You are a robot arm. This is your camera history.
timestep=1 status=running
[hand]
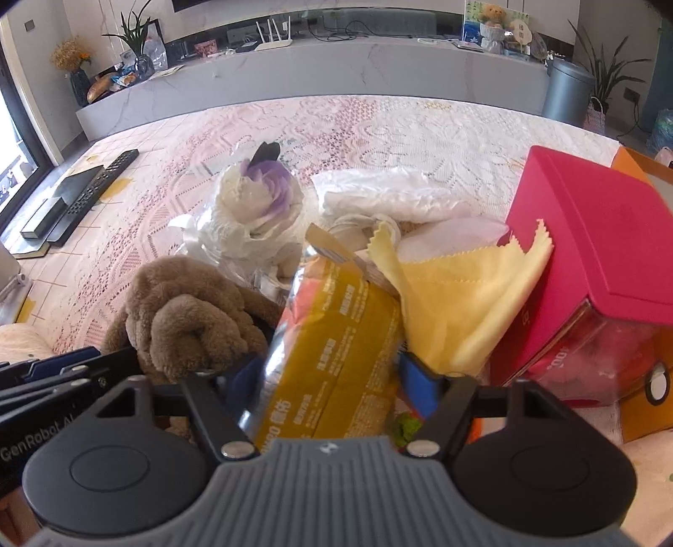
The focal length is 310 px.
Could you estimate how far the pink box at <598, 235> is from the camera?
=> That's 10.2 cm.
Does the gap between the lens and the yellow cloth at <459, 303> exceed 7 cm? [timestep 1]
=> yes
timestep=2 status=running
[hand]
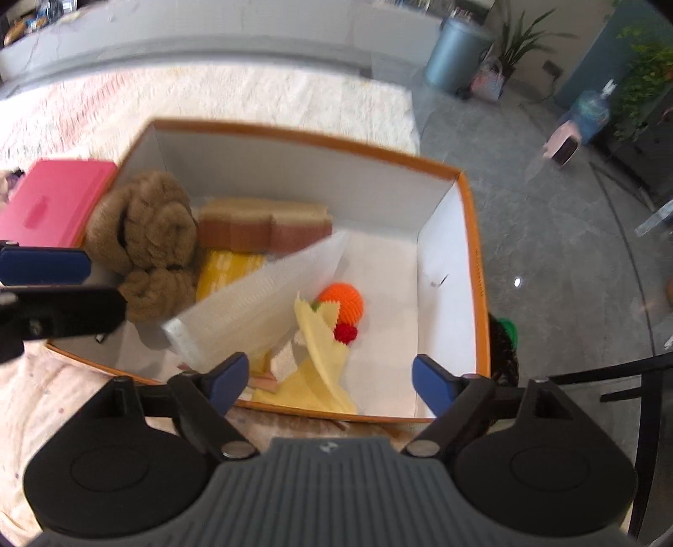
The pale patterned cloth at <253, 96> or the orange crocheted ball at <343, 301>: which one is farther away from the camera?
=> the pale patterned cloth
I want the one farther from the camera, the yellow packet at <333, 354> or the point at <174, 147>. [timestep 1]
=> I think the point at <174, 147>.
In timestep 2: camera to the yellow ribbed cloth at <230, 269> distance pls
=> 27.6 cm or so.
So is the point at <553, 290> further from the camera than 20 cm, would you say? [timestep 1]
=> no
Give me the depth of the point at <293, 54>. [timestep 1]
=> It's 129.9 cm away.
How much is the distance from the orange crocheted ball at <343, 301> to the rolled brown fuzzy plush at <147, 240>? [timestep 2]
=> Around 17.5 cm.
